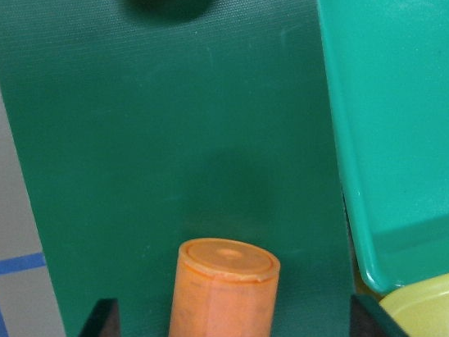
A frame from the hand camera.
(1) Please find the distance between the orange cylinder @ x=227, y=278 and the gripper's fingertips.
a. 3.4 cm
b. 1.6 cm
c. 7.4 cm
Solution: b
